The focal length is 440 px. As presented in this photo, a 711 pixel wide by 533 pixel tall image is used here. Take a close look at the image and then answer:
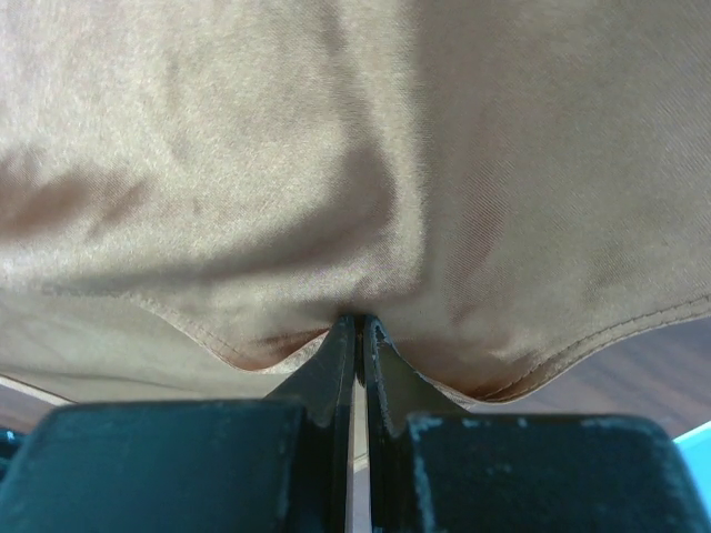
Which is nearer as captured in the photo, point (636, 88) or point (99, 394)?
point (636, 88)

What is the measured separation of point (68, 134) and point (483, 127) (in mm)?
113

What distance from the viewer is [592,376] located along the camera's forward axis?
0.153 meters

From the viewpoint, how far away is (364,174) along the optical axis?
114mm

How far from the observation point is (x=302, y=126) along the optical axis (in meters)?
0.110

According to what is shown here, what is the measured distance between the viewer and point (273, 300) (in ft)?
0.470

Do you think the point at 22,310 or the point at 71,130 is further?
the point at 22,310

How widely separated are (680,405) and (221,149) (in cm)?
17.8

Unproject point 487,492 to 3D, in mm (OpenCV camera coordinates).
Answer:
(8, 15, 30)

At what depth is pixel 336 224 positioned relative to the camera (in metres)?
0.124

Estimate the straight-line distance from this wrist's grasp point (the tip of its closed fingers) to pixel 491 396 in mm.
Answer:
54

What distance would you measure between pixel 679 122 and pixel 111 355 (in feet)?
0.684

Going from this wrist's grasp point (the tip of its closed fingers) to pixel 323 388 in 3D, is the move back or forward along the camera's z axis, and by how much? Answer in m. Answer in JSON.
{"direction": "back", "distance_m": 0.064}

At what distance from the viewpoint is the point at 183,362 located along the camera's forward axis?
0.583 feet

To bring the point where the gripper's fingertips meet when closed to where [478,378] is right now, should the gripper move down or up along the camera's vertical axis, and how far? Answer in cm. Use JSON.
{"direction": "down", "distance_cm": 1.9}

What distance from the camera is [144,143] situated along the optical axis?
0.393 ft

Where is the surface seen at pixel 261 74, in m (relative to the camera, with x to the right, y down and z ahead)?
(-0.025, -0.048, 0.104)

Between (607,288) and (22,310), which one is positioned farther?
(22,310)

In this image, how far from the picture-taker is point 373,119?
106mm

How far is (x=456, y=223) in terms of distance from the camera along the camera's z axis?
119 mm

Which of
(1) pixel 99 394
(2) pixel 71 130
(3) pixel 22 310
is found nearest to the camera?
(2) pixel 71 130

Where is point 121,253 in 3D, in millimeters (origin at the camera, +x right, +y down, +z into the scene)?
(-77, -6, 138)

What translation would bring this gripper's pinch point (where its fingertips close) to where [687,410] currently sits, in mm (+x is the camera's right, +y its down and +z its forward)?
(119, 32, 8)

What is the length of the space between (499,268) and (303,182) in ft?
0.197

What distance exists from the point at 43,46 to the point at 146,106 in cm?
2.6

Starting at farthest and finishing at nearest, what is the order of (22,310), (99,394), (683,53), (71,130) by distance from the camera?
(99,394) > (22,310) > (71,130) > (683,53)
